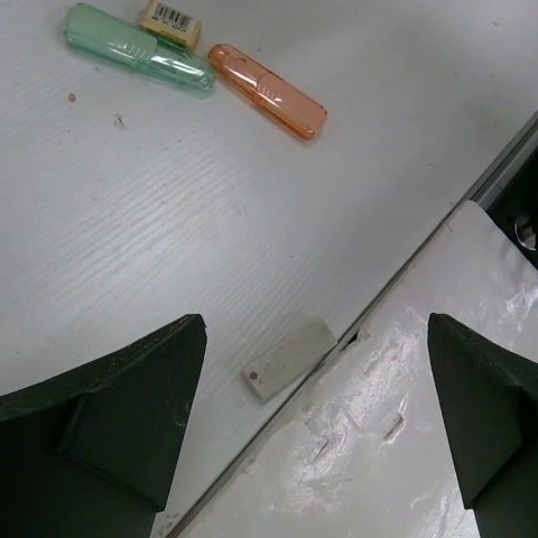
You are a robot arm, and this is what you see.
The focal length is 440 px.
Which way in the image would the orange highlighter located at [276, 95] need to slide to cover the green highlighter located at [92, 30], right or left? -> left
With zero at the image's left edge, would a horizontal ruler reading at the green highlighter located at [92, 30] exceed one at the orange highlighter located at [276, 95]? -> no
